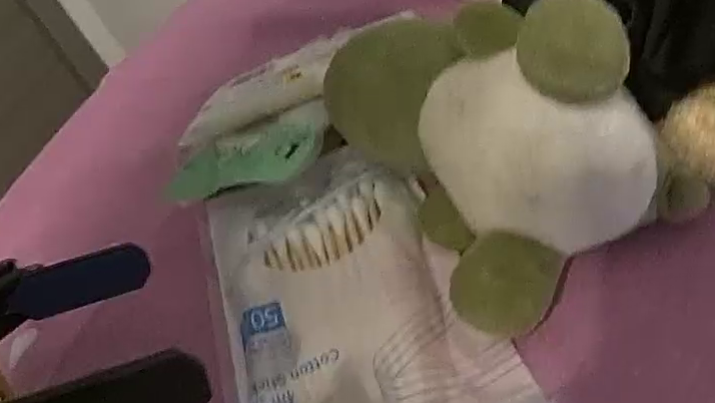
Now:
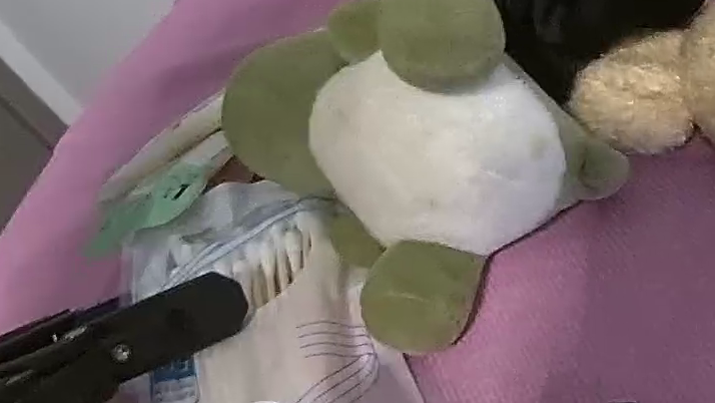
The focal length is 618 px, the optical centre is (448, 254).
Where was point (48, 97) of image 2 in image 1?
[89, 33]
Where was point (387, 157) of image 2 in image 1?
[503, 155]
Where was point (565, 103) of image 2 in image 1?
[660, 130]
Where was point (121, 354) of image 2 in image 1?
moved
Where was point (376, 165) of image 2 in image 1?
[490, 160]
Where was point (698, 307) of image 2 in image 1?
out of view
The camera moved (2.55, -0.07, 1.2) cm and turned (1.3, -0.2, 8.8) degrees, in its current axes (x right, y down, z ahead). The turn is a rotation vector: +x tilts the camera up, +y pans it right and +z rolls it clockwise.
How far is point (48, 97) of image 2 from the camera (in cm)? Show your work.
Match in image 1: (89, 33)
Lens distortion: too large to triangulate
Estimated depth ≈ 123.5 cm
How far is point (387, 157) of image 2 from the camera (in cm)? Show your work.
Match in image 1: (503, 155)
Lens distortion: small
Corrected for the turn = (503, 155) rotated by (-1.3, 0.2, -8.8) degrees = (490, 162)
Shift in x = 490 − 387 = 103 px
Pixels from centre = 490 − 448 = 42 px
Depth = (focal length × move right − pixels from centre × move ahead) ÷ shift = (618 × 2.55 − 42 × 1.2) ÷ 103 = (1575.9 − 50.4) ÷ 103 = 1525.5 ÷ 103 = 14.8 cm
